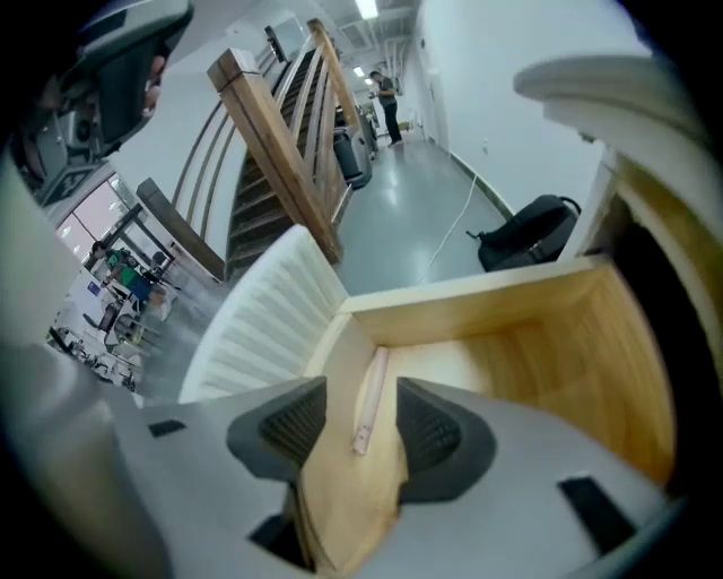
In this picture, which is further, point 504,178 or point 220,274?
point 220,274

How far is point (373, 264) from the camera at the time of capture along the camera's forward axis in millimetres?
1092

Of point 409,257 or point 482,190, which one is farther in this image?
point 482,190

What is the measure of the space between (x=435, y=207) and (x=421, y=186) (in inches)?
19.76

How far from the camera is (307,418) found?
87mm

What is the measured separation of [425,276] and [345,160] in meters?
1.651

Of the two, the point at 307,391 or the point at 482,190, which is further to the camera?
the point at 482,190

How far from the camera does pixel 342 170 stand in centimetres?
170.6

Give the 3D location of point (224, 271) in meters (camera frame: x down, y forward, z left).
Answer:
(-0.229, 1.583, 1.544)

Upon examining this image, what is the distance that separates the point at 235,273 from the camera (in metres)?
1.618

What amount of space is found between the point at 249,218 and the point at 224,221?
0.321 m

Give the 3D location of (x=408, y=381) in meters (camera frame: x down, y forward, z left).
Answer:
(0.056, 0.099, -0.028)

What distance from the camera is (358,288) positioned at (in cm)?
100.6

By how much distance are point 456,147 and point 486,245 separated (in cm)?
179.9

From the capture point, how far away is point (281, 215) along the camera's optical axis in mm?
1324

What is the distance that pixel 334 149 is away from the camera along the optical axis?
1.522 meters

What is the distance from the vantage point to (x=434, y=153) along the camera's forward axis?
7.196 ft
